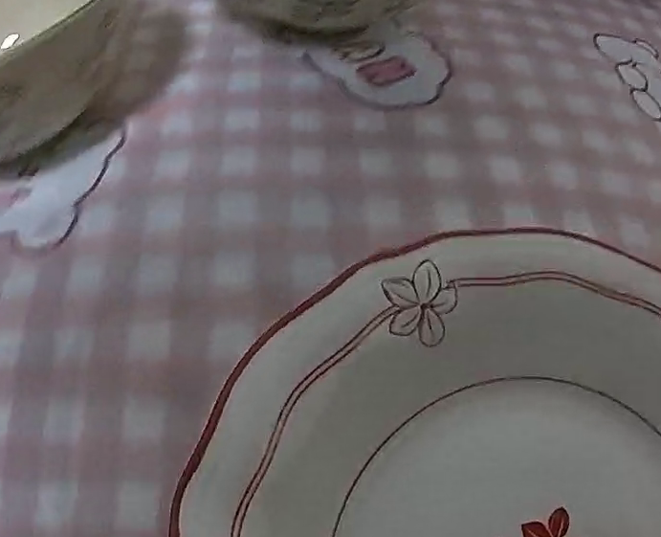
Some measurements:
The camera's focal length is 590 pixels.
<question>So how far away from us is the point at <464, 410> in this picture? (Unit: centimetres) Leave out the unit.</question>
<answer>14.9</answer>
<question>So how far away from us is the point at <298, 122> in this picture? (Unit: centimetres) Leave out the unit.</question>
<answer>22.1</answer>
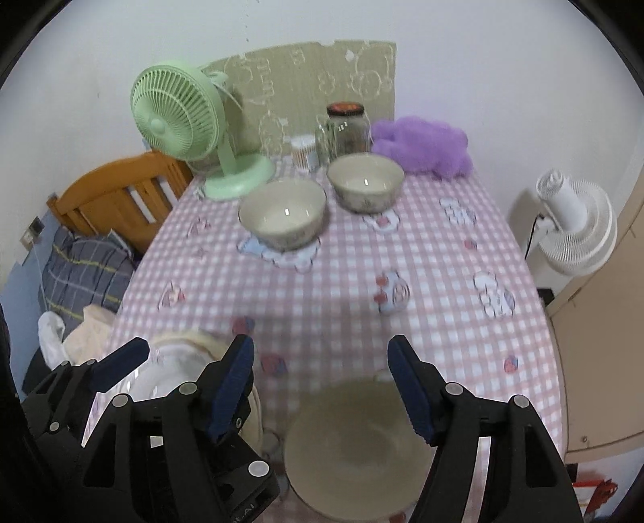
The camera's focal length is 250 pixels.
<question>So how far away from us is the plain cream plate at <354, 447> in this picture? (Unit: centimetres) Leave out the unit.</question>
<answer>16.4</answer>
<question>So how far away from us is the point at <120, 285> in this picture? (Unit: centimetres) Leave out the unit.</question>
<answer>70.0</answer>
